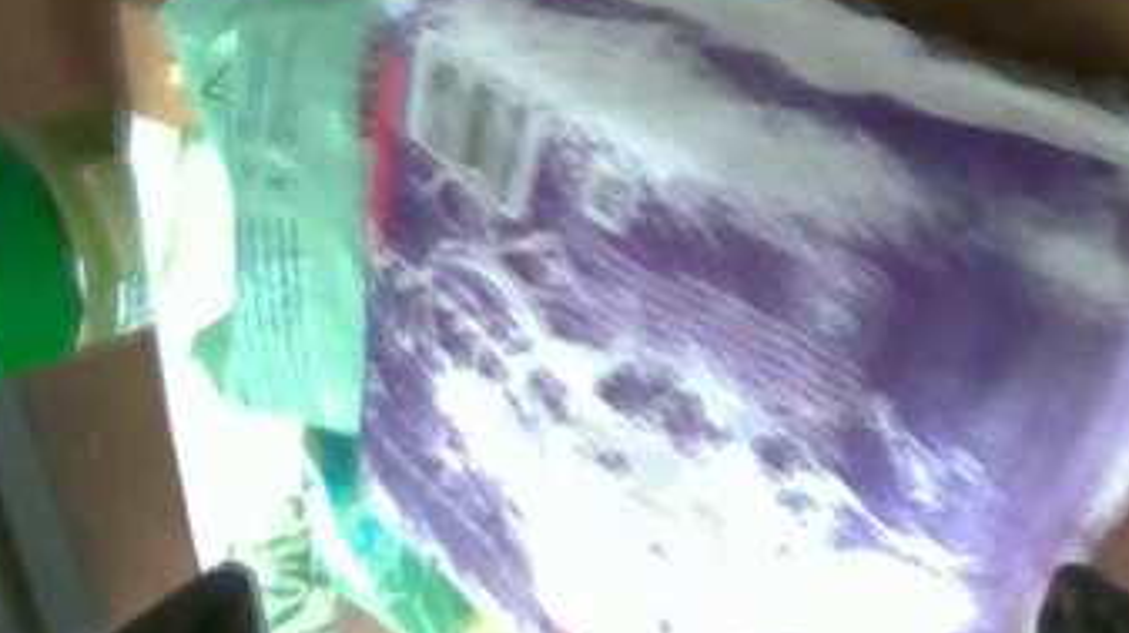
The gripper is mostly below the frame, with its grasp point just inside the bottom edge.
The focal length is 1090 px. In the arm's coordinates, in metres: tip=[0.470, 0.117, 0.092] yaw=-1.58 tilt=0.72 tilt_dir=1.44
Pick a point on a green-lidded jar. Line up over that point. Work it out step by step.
Green-lidded jar: pixel (11, 199)
Spot straight below the gripper: (917, 412)
Gap right in the picture ≈ -0.241 m
Gap up in the picture ≈ -0.022 m (as if seen from straight overhead; perspective puts the point's pixel above the landing spot)
Picture right, in the arm's axes = (cos(yaw), sin(yaw)) = (cos(-1.58), sin(-1.58)) = (-0.009, -1.000)
Picture up, in the arm's axes = (-sin(yaw), cos(yaw)) = (1.000, -0.009)
Move = gap right * picture right + gap up * picture up = -0.241 * (-0.009, -1.000) + (-0.022) * (1.000, -0.009) = (-0.020, 0.241) m
Target = tip + move = (0.470, 0.117) + (-0.020, 0.241) = (0.450, 0.358) m
Length of the move = sqrt((-0.020)^2 + 0.241^2) = 0.242 m
Already lined up (within 0.02 m)? 0.242 >= 0.02, so no
